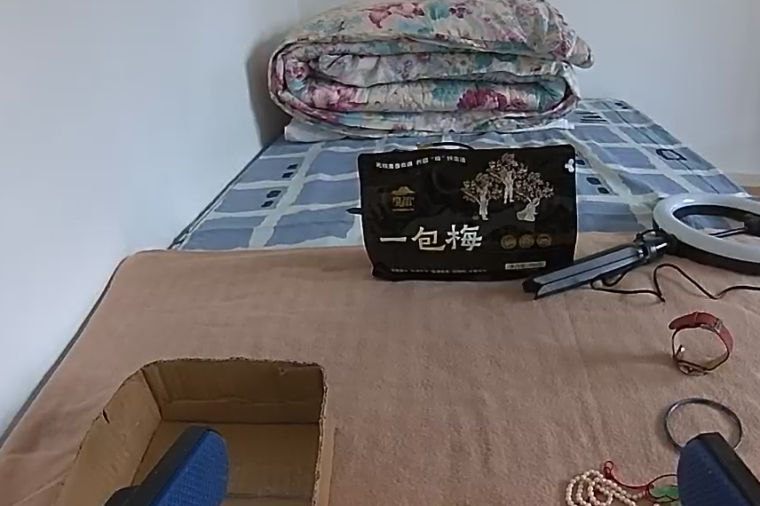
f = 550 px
In the real world, how long is the black snack bag? 23.5 centimetres.
If you measured straight from the blanket at [438, 64] to the black snack bag at [443, 212] with a ruler, what would you get? 71.6 centimetres.
Could a parallel gripper set to 30 centimetres close around the black snack bag? Answer yes or no. Yes.
Report the depth value at the black snack bag. 59.5 centimetres.
Say the depth of the blanket at [438, 64]. 118.0 centimetres.
